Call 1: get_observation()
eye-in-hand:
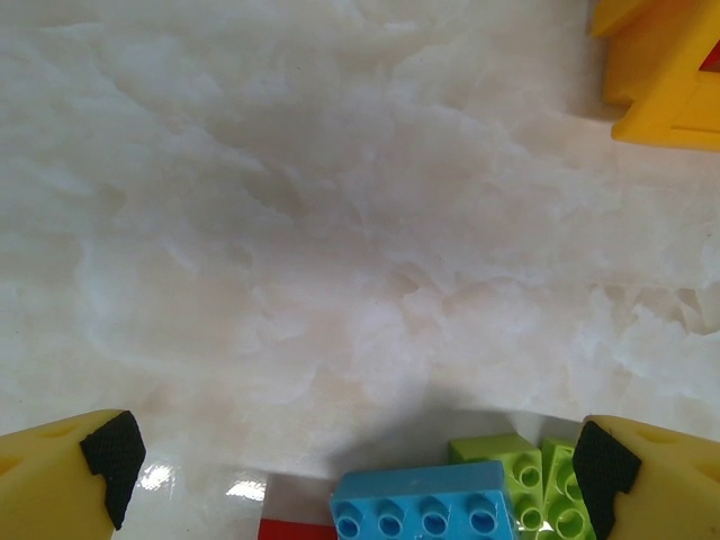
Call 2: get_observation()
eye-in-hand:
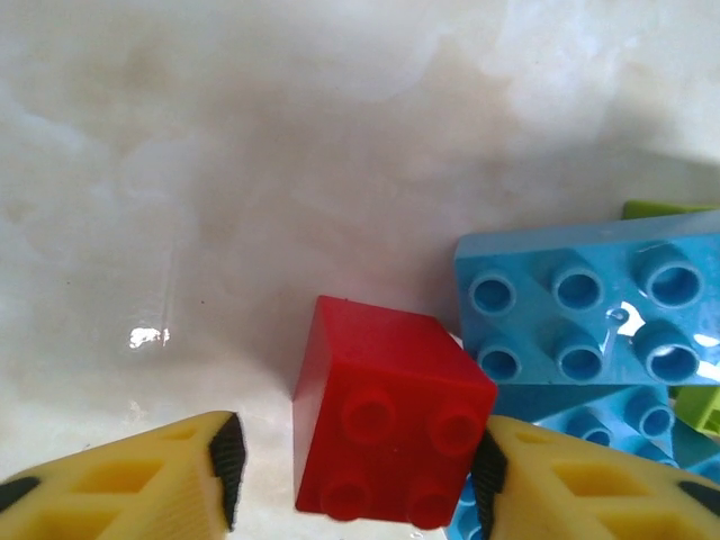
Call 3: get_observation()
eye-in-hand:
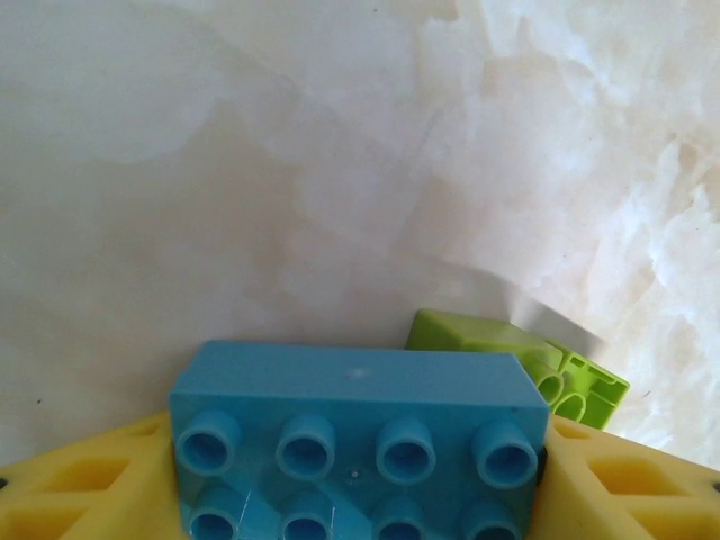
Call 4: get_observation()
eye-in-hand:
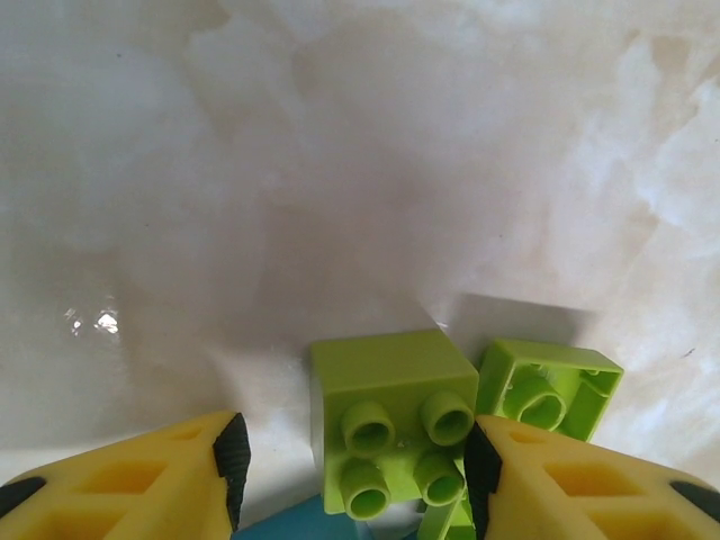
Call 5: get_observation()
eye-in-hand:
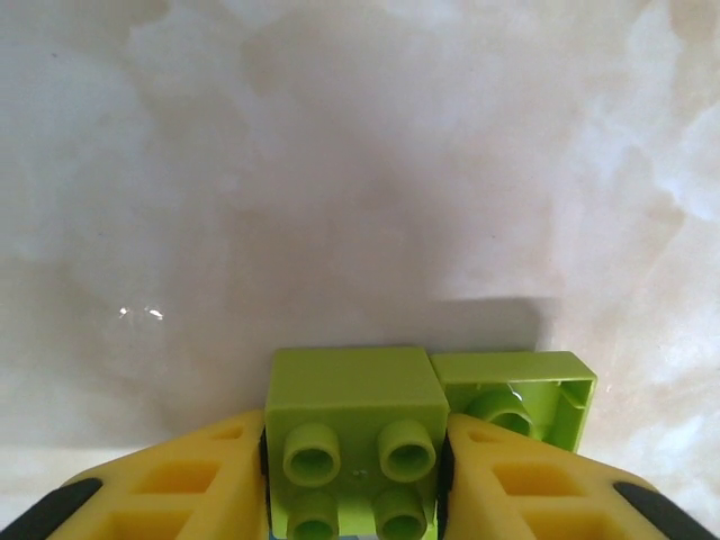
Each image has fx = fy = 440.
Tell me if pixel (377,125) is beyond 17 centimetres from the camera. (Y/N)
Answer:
N
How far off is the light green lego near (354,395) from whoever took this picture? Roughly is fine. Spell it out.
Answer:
eight centimetres
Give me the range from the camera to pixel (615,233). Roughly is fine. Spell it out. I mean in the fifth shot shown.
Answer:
nine centimetres
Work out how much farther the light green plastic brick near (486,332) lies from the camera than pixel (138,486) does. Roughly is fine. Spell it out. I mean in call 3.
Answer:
four centimetres
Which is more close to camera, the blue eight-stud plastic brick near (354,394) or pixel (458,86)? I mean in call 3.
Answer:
the blue eight-stud plastic brick near (354,394)
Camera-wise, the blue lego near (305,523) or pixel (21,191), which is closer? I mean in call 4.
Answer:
pixel (21,191)
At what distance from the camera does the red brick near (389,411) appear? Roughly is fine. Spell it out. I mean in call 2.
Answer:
seven centimetres
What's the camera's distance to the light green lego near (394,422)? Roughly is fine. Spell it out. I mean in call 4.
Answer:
nine centimetres
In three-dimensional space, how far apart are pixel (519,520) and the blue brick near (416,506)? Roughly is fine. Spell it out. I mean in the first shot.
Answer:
four centimetres
